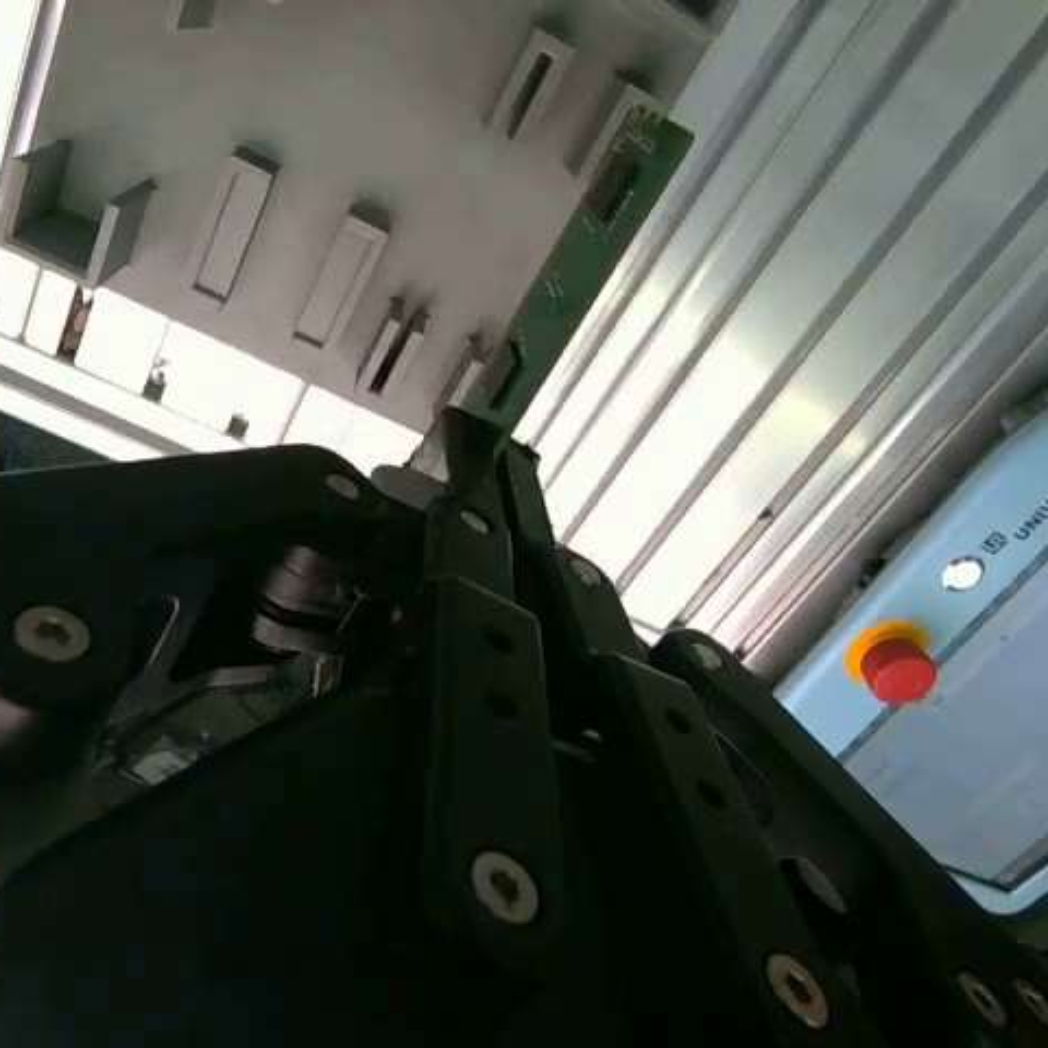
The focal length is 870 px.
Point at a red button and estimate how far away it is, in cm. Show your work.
Location: (900, 675)
Edges: (884, 639), (916, 702)
Apparent size = sqrt((916 - 884)^2 + (702 - 639)^2) = 71 px
Actual size ≈ 3.2 cm
Depth = focal length * actual size / apparent size = 870 * 3.2 / 71 = 39.2 cm
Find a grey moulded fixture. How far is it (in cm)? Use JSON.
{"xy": [86, 249], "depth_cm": 32.1}
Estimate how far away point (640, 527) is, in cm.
41.2
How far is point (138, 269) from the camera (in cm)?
34.5
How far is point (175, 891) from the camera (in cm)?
5.9
